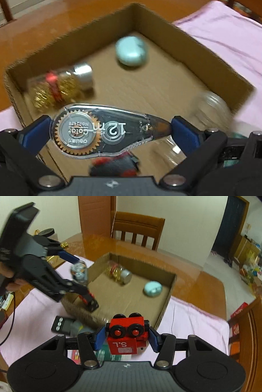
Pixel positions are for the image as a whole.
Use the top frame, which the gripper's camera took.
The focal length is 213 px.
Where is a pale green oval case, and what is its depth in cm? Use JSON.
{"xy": [131, 54], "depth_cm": 33.2}
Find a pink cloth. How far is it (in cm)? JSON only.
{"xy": [243, 37], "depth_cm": 38.8}
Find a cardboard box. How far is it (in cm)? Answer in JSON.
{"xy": [214, 62], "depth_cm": 27.0}
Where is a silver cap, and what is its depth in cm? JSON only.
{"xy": [83, 76], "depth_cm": 28.8}
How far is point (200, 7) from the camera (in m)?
0.472
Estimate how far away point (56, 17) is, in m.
0.475
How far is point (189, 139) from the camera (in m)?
0.114
